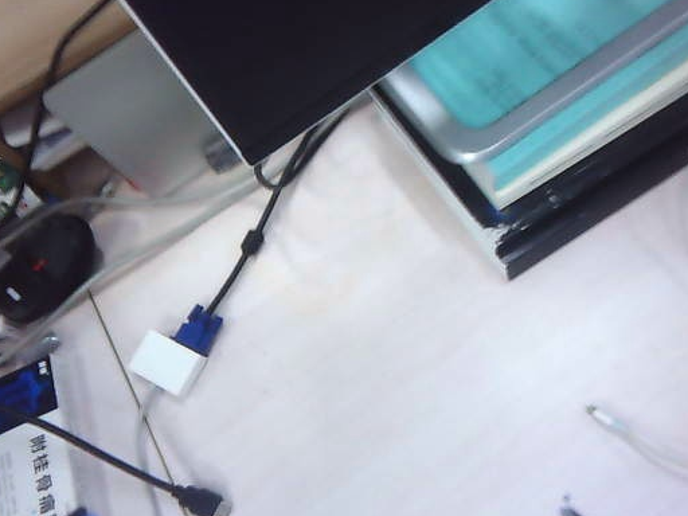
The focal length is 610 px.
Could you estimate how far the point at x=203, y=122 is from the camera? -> 57.7 cm.
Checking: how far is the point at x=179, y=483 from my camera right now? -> 51.1 cm.
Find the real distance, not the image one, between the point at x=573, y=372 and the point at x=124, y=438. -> 38.3 cm.
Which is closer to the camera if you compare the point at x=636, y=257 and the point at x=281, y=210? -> The point at x=636, y=257.
